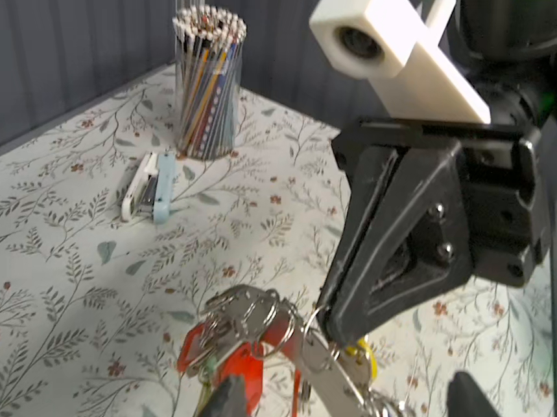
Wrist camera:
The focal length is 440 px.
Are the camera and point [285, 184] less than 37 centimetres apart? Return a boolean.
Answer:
False
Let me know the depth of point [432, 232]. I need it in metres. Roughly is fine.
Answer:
0.19 metres.
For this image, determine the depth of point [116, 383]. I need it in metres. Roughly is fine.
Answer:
0.43 metres.
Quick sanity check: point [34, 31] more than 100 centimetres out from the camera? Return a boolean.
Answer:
False
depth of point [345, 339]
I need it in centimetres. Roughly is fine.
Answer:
17 centimetres.
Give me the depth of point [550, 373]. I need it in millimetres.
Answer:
471 millimetres.
